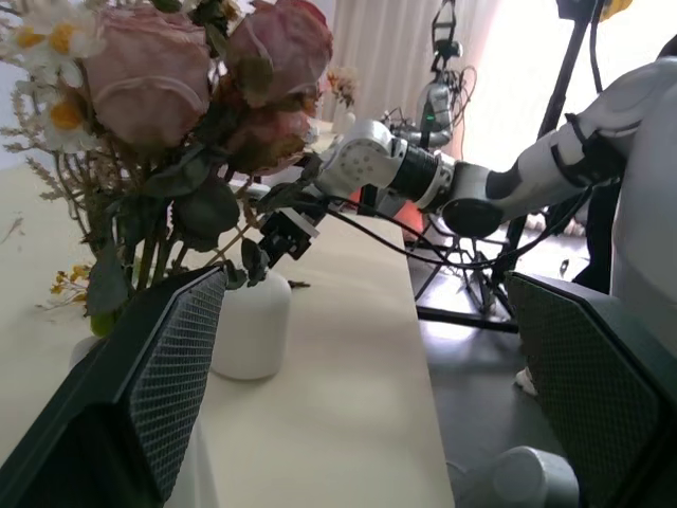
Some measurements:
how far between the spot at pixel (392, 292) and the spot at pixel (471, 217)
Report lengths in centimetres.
13.6
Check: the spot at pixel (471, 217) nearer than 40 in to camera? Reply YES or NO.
YES
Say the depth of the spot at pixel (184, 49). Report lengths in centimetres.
13.1
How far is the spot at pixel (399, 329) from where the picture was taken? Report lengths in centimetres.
45.8
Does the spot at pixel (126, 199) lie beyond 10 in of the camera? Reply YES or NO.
NO
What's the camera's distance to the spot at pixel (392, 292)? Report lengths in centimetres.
52.4
